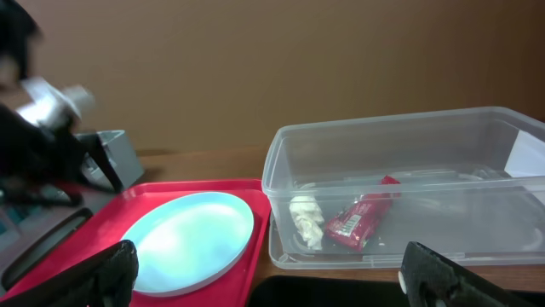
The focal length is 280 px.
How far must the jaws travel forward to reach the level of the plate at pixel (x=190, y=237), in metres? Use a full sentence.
In the pointing direction, the distance still to close between the jaws and the plate is 0.228 metres.
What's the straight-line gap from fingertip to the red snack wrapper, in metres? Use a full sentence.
Distance from the claw tips to the red snack wrapper is estimated at 0.214 metres.
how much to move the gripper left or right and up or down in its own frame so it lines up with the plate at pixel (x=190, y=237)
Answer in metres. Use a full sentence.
To center the plate at pixel (x=190, y=237) on the tool axis, the gripper moves 0.112 metres to the left and 0.196 metres down.
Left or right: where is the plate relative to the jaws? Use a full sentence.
To reach the plate, the hand has to go left.
